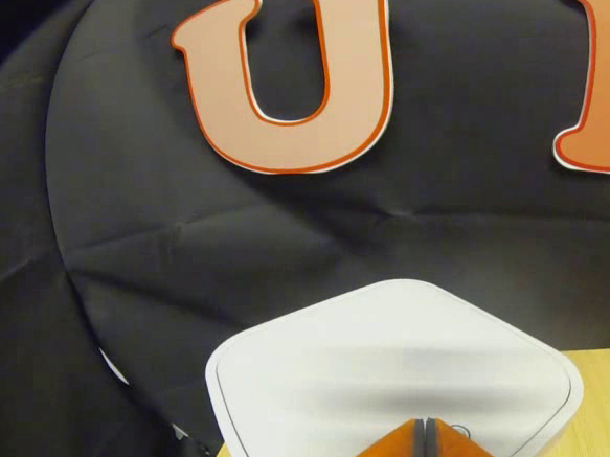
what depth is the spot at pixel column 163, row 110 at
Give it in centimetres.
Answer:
46.2cm.
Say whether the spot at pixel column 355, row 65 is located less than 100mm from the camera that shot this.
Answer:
No.
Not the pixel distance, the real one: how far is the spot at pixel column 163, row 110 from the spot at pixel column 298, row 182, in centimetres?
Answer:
26.5cm.
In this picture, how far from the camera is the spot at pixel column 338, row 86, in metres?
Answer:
0.360m.
